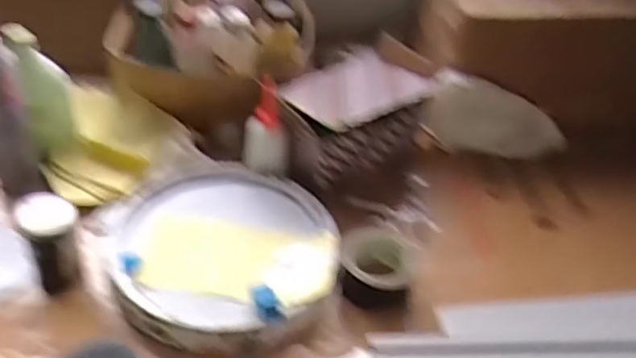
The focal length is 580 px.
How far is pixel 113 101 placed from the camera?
3.331ft

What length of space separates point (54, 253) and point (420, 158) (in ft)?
2.19

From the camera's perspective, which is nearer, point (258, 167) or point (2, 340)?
point (2, 340)

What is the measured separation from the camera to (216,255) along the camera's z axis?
757 mm

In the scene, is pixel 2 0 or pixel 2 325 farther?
pixel 2 0

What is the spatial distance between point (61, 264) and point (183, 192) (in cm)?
20.7

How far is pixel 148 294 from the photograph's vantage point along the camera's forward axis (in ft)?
2.35

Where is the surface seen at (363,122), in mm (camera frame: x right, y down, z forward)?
(68, -84, 875)

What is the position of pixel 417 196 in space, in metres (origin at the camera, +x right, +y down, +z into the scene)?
(0.176, 0.031, 1.032)

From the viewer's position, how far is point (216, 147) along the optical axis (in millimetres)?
1005

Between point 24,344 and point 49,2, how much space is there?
2.814ft

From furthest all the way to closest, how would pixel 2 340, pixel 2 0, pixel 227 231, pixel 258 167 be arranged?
pixel 2 0 > pixel 258 167 > pixel 227 231 > pixel 2 340

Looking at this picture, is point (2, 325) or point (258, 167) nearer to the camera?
point (2, 325)

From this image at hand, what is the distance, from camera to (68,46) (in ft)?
4.25

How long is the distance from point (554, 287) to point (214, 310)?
539mm

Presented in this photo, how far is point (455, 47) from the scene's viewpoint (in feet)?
3.37

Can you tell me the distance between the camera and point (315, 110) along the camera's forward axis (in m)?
0.90

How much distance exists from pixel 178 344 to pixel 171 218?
0.20m

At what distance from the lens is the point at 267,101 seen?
0.87 metres

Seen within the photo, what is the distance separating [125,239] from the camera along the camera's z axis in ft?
2.53

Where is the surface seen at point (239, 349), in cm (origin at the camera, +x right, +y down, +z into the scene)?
(-9.1, 19.7, 67.4)

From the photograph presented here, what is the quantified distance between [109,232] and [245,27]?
39.4 centimetres

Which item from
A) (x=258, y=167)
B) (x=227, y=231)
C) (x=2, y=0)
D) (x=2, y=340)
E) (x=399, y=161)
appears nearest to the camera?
(x=2, y=340)
